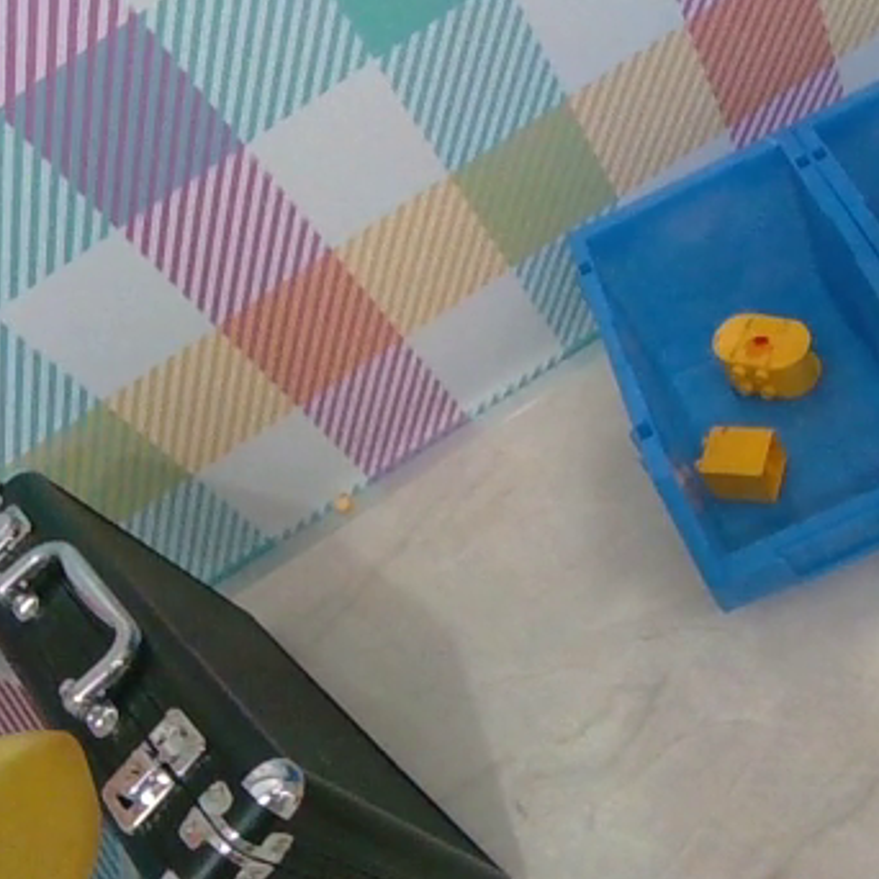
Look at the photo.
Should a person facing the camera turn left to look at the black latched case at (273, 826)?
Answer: no
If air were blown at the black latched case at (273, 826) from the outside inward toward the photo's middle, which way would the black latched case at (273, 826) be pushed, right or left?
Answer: right
